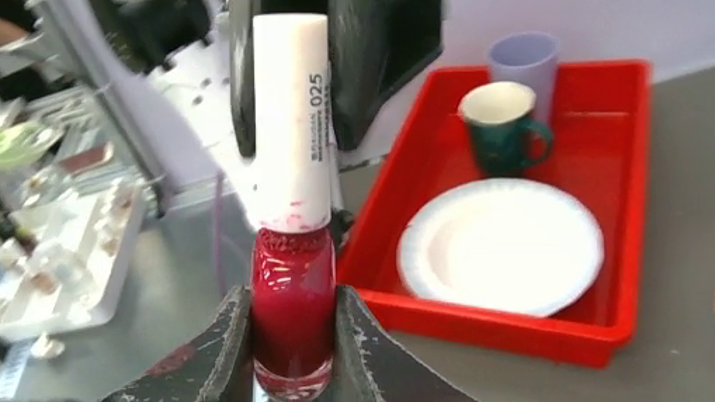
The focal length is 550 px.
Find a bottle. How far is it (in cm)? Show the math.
Pixel: (291, 284)
Edge pixels: (253, 208), (329, 208)
Size in pixels = 329 - 253 = 76 px
Actual size: about 1.7 cm
Distance = focal length * actual size / size in pixels = 550 * 1.7 / 76 = 12.3 cm
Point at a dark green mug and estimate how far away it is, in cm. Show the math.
Pixel: (497, 108)
Edge pixels: (491, 83), (522, 172)
Size in pixels = sqrt((522 - 491)^2 + (172 - 83)^2) = 94 px
Actual size: about 11.9 cm
Distance = focal length * actual size / size in pixels = 550 * 11.9 / 94 = 69.6 cm
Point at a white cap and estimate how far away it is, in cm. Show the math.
Pixel: (291, 167)
Edge pixels: (292, 14), (292, 232)
Size in pixels = 232 - 14 = 218 px
Actual size: about 4.4 cm
Distance = focal length * actual size / size in pixels = 550 * 4.4 / 218 = 11.1 cm
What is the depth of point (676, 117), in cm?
72.2
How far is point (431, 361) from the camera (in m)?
0.575
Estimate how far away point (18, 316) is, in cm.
80.5
